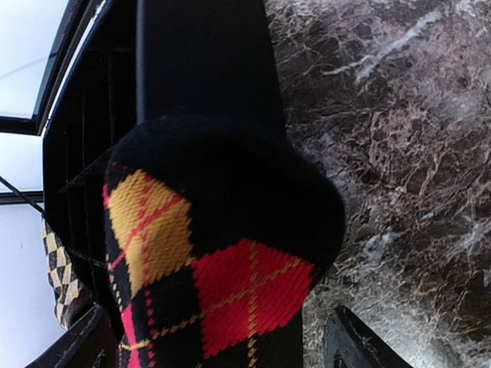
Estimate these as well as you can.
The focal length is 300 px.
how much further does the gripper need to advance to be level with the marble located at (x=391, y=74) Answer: 4.6 centimeters.
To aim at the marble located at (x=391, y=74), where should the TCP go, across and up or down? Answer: 6.8 centimeters right, 8.9 centimeters up.
